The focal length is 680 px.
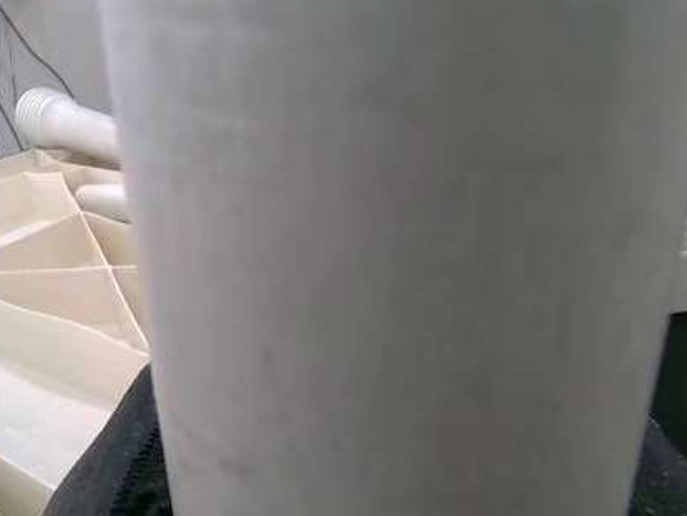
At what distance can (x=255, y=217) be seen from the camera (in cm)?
4.8

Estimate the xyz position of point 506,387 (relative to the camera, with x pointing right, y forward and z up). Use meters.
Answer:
(0.012, 0.051, -0.010)

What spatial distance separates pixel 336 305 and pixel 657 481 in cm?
4.0

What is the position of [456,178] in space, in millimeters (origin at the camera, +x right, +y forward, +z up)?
(7, 45, 5)

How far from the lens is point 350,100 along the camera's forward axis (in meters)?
0.04

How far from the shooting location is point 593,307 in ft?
0.17

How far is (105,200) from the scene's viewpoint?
0.34m

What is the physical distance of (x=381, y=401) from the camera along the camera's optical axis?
0.167 ft

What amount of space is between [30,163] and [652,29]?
0.39m

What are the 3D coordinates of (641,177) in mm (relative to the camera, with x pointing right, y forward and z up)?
(21, 49, 6)

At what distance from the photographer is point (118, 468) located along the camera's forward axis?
64 millimetres

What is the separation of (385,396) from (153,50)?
30mm

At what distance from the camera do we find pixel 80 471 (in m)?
0.07

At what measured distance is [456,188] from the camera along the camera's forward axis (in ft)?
0.15

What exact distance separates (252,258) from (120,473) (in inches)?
1.13

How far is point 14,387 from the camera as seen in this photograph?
0.803 ft
